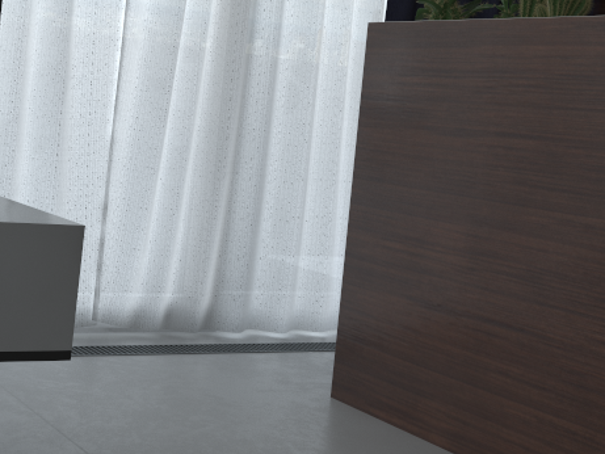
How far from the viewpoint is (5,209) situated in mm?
1854

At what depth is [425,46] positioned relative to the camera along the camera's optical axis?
2758mm

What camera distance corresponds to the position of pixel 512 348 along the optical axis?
2.49m

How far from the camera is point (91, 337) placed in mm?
3442

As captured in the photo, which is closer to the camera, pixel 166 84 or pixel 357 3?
pixel 166 84

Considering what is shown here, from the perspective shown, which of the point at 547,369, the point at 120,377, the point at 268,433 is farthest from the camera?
the point at 120,377

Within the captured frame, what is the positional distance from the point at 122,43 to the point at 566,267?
158 cm

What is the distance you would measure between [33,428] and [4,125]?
1055mm

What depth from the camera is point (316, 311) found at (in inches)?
152

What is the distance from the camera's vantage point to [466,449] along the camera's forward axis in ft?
8.55

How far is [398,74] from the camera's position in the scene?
2.84 m

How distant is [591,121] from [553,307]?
1.27 feet

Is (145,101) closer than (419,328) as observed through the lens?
No

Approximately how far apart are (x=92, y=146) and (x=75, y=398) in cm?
89

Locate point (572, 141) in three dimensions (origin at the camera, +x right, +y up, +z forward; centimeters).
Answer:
(55, 17, 236)

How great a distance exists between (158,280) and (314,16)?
97 centimetres

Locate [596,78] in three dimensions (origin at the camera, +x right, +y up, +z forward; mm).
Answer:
(586, 297, 2308)

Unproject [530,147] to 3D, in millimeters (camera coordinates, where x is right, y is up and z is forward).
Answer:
(482, 169, 2460)

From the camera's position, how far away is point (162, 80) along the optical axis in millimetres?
3424

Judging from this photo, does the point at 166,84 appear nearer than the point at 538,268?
No

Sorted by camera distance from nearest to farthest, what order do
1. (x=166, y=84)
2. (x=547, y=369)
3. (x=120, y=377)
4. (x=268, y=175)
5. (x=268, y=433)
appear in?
(x=547, y=369) → (x=268, y=433) → (x=120, y=377) → (x=166, y=84) → (x=268, y=175)

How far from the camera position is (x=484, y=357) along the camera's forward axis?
2.56 meters

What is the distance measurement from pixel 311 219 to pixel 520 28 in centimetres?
148
